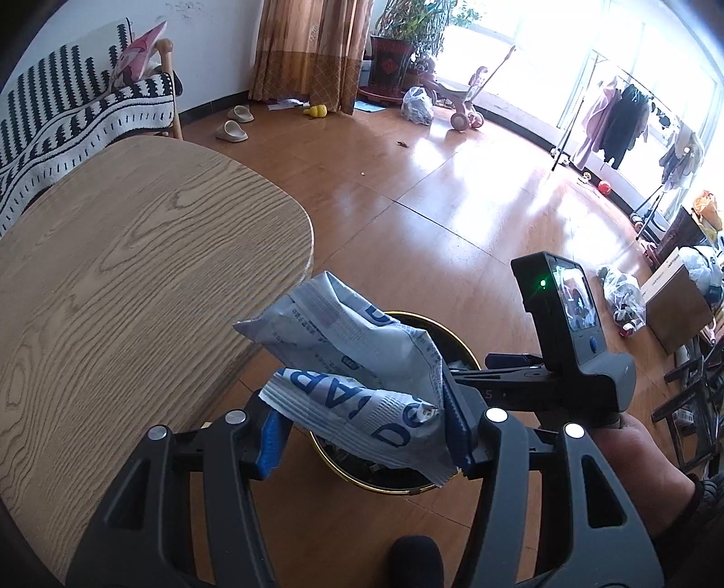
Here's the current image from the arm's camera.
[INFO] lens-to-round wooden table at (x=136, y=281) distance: 14.7 centimeters.
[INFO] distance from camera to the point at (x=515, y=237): 100.4 centimeters.
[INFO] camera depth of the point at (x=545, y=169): 173.9 centimeters.
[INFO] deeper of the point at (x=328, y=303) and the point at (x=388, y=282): The point at (x=388, y=282).
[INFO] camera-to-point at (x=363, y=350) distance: 10.3 centimeters.
